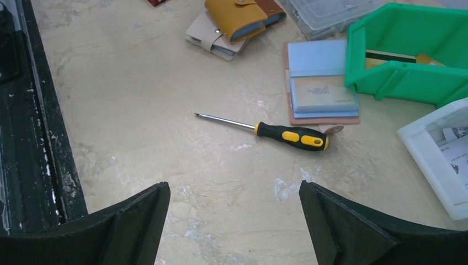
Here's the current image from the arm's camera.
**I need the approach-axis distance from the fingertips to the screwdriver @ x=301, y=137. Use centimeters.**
13.8

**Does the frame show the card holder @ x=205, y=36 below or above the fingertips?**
Above.

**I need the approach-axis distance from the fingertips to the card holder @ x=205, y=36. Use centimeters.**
33.1

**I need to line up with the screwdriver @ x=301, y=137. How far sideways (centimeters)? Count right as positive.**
+8.8

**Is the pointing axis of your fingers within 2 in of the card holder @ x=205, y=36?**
No.

